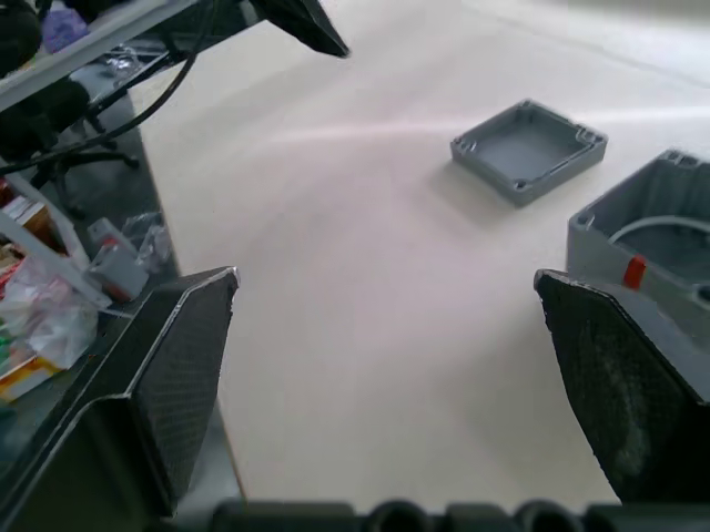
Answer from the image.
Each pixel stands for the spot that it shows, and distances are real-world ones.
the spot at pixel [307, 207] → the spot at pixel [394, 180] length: 3 inches.
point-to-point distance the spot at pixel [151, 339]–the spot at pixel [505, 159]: 11 inches.
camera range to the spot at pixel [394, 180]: 13 inches.
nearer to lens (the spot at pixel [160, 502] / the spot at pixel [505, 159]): The spot at pixel [160, 502].
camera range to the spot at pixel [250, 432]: 9 inches.
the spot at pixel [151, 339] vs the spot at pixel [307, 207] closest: The spot at pixel [151, 339].
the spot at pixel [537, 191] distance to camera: 11 inches.
